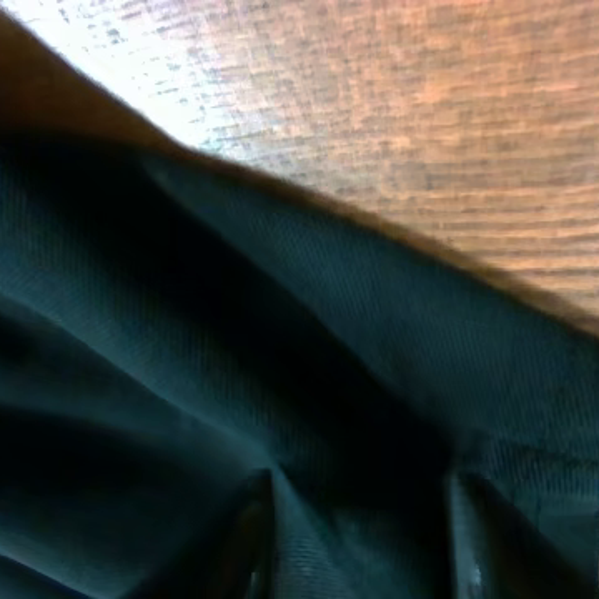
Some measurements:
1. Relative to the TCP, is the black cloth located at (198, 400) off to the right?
nope
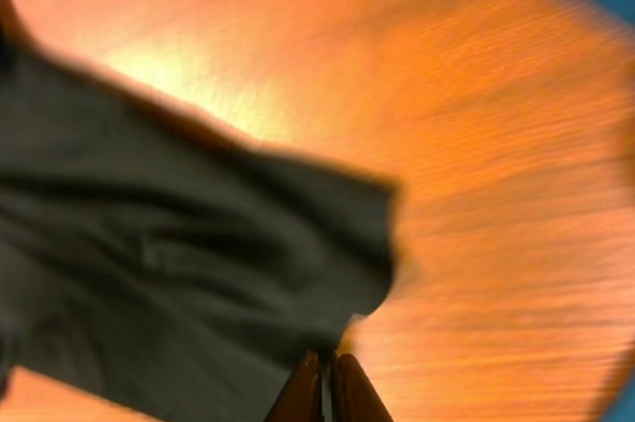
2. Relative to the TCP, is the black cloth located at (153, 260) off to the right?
nope
